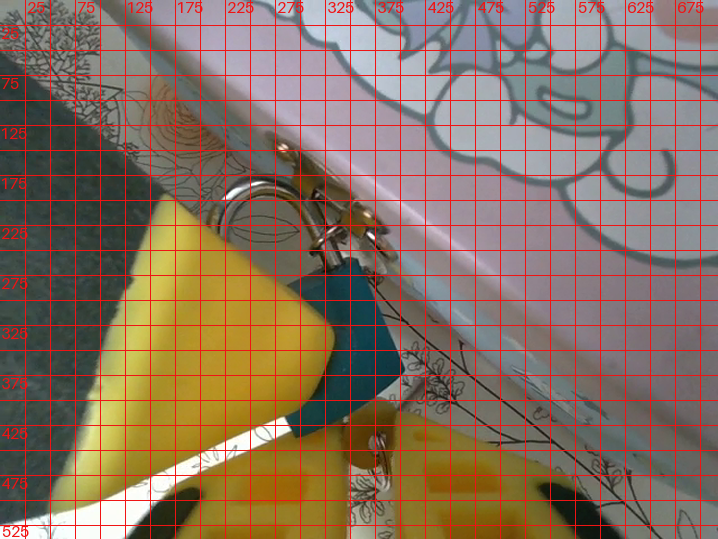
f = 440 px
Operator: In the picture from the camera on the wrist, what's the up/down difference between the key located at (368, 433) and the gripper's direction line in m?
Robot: 0.006 meters up
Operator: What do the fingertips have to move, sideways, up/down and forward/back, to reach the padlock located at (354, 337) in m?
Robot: 0.003 meters to the left / 0.027 meters up / 0.003 meters back
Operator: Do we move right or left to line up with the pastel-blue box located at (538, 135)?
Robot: Right
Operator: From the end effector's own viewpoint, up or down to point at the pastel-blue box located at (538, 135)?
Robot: Up
